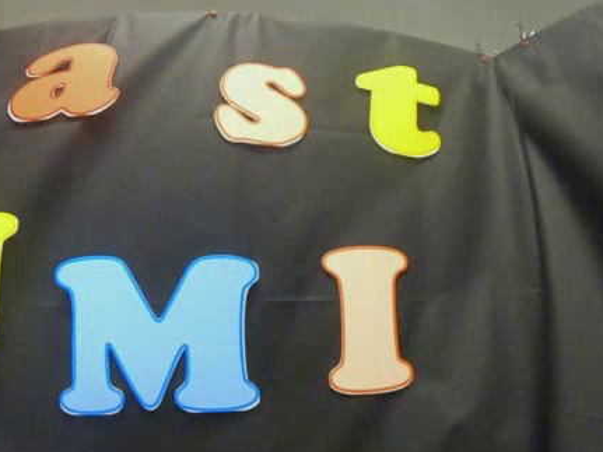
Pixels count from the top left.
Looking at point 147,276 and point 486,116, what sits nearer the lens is point 147,276.
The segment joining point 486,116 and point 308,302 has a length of 0.647 m.
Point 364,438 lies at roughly 0.713 m from the camera.
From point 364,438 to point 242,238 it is 0.468 m.
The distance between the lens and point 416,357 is 0.776 m.
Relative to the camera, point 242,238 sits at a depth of 0.792 m.
